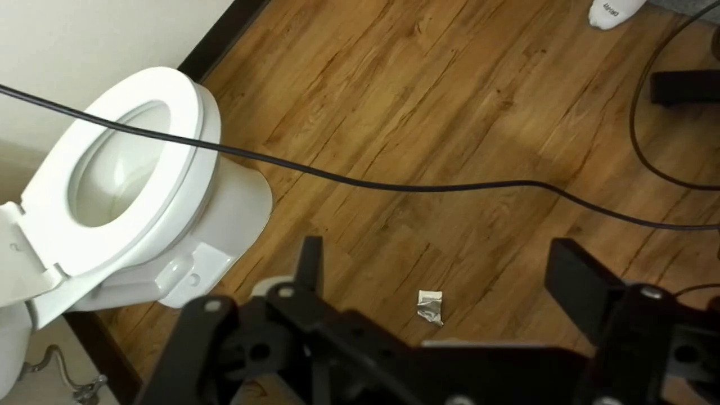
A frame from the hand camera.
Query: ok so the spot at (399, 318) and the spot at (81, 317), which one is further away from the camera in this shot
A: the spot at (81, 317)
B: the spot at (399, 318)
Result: A
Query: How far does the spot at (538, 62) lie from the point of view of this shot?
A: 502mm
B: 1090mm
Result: B
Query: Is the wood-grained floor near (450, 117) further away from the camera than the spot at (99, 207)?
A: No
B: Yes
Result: B
